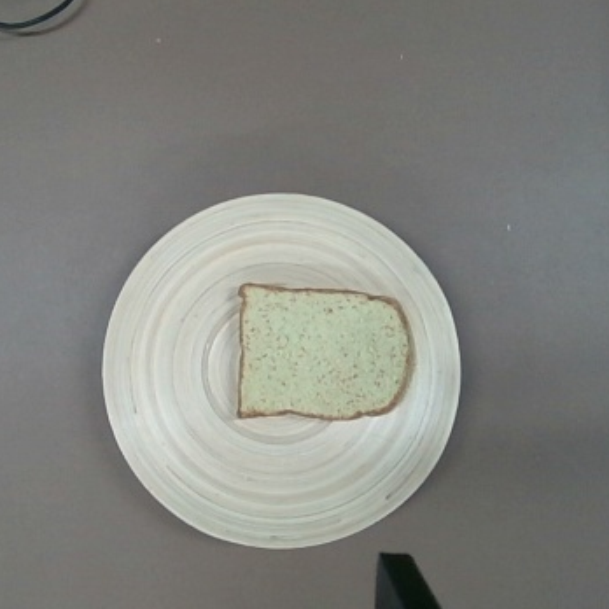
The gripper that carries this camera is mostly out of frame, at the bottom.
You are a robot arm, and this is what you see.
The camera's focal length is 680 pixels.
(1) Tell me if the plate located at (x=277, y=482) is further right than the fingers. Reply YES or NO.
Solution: YES
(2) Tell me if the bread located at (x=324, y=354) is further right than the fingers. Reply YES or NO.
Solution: YES
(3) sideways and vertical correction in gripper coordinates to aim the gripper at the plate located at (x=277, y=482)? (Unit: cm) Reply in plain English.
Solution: The in-plane displacement from the gripper axis to the plate located at (x=277, y=482) amounts to 6.1 cm to the right and 10.3 cm down.
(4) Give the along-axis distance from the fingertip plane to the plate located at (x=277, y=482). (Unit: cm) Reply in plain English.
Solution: Projected onto the approach axis, the distance from the fingertips to the plate located at (x=277, y=482) comes to 42.5 cm.
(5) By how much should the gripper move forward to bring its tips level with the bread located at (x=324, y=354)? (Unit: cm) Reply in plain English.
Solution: Counting only the direction the gripper points, the bread located at (x=324, y=354) is ahead of the jaw tips by 41.8 cm.
